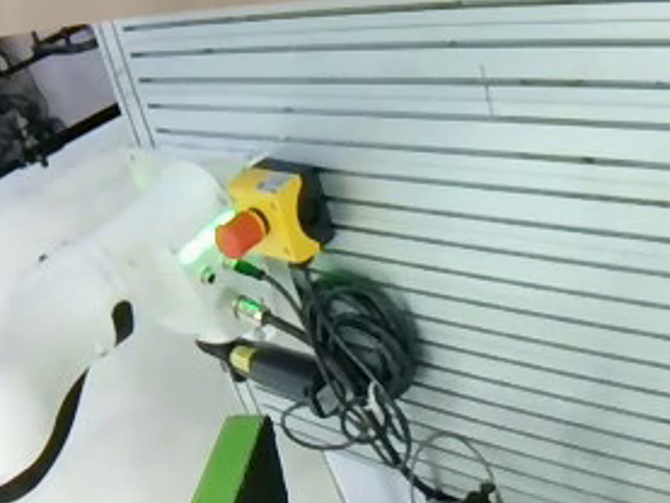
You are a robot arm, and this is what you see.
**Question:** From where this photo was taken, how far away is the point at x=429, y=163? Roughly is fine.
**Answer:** About 73 centimeters.

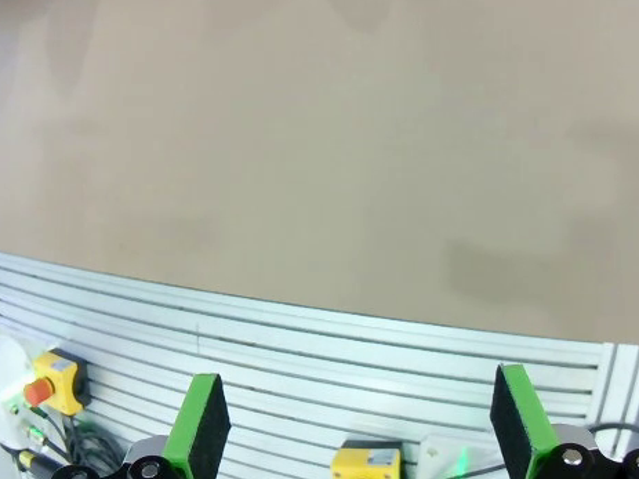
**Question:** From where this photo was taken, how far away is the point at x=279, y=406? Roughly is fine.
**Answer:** About 60 centimeters.

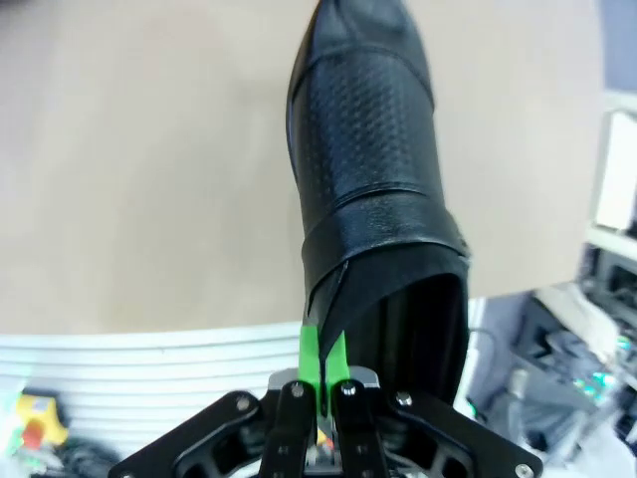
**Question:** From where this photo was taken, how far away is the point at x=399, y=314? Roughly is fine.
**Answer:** About 15 centimeters.

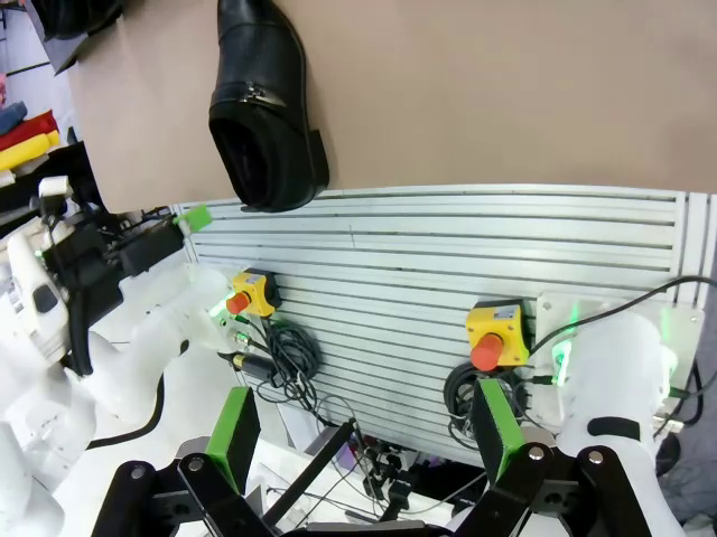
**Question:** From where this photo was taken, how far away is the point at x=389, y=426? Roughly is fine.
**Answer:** About 85 centimeters.

